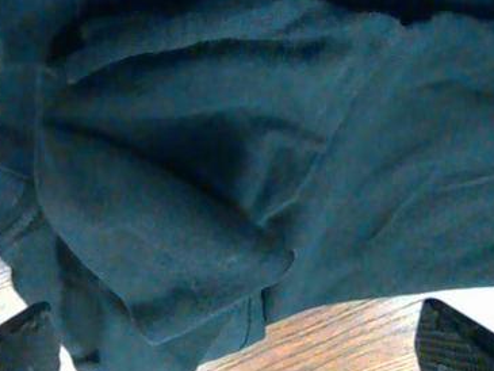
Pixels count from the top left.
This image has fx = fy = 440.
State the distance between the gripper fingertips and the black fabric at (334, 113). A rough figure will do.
8 cm
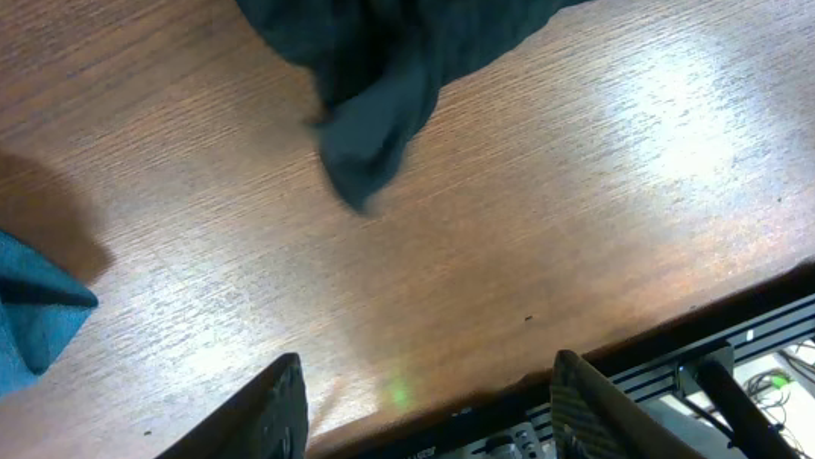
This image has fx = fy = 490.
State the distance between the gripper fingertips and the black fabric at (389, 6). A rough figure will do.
17 cm
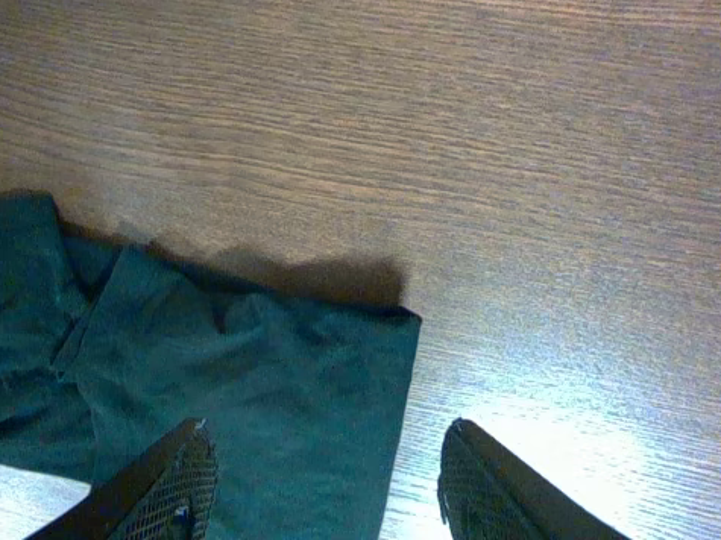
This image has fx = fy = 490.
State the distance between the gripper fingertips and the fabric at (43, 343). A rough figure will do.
24 cm
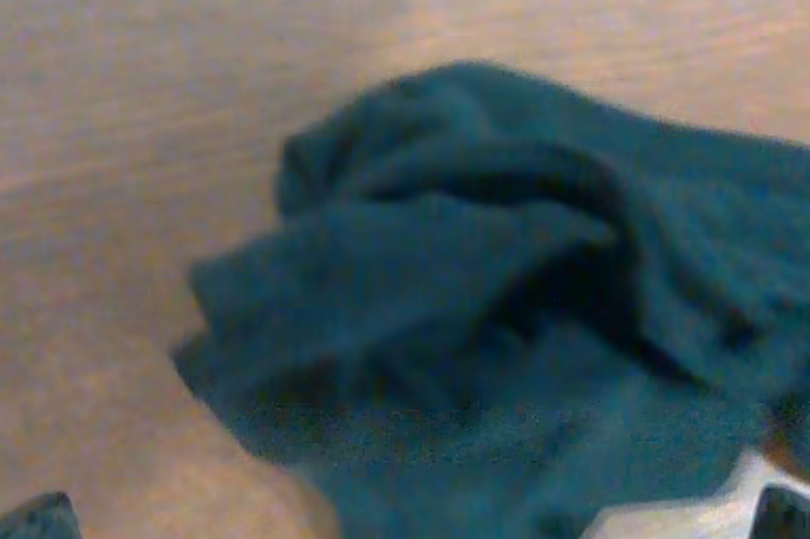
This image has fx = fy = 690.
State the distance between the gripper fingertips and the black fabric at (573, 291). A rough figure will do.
13 cm
